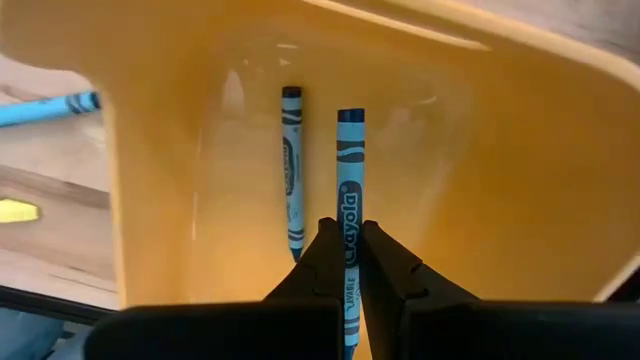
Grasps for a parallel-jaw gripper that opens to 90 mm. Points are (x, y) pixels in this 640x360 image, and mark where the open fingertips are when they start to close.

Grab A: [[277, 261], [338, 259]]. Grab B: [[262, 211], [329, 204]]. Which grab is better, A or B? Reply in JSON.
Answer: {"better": "B", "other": "misses"}

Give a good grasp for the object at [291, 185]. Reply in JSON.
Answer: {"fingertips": [[264, 173], [325, 174]]}

